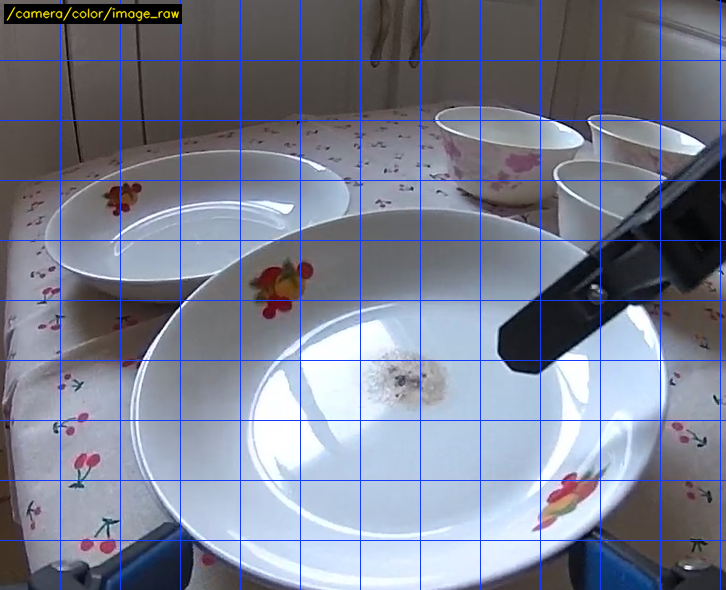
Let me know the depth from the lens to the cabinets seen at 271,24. roughly 70.9 centimeters
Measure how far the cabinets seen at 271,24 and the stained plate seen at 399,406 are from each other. roughly 66.3 centimeters
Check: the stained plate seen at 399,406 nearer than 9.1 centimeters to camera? no
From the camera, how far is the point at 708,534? roughly 17.5 centimeters
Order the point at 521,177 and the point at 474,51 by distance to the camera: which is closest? the point at 521,177
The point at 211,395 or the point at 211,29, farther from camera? the point at 211,29
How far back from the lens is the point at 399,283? roughly 24.5 centimeters
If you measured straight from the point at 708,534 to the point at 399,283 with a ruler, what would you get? roughly 16.2 centimeters
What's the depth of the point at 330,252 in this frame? roughly 24.4 centimeters
